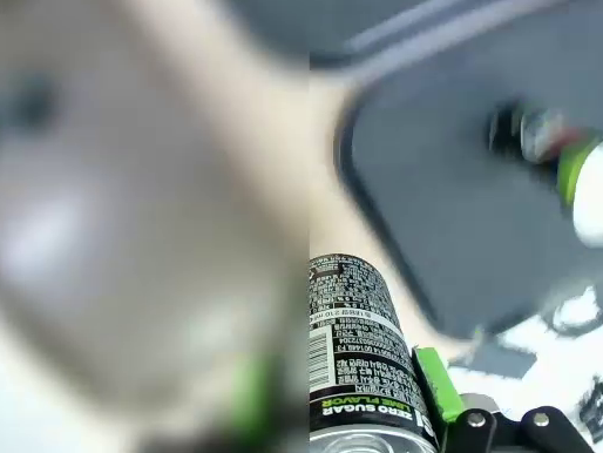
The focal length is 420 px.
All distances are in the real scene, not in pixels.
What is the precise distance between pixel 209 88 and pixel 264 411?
0.22 m

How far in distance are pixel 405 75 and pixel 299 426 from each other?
0.23 m

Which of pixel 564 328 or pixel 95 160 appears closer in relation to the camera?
pixel 95 160

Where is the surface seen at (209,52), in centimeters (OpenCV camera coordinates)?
(-6.0, -11.3, 25.5)

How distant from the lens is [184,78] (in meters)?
0.26

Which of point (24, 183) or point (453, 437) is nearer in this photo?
point (453, 437)

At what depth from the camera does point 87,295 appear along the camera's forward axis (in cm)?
33.7

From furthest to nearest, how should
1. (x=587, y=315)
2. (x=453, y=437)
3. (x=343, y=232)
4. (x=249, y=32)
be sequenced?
1. (x=587, y=315)
2. (x=343, y=232)
3. (x=249, y=32)
4. (x=453, y=437)

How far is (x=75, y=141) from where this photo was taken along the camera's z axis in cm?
27.5

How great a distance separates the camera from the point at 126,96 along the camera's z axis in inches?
10.38

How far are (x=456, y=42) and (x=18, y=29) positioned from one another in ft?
1.01

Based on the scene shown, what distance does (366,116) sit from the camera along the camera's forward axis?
27.6 centimetres

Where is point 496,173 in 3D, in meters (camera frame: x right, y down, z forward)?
(0.147, -0.043, 0.296)

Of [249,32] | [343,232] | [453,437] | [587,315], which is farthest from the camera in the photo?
[587,315]

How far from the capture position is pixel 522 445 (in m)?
0.08

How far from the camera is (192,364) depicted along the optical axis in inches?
14.76

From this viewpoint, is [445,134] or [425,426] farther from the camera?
[445,134]

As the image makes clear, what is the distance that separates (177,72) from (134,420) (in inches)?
14.54

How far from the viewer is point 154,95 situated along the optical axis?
26.5cm

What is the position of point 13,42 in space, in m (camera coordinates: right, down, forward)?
(-0.210, -0.137, 0.238)

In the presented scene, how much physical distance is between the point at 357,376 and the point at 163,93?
0.23 meters

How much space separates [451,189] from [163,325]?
0.27 m

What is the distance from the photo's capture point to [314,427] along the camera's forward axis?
0.304 feet
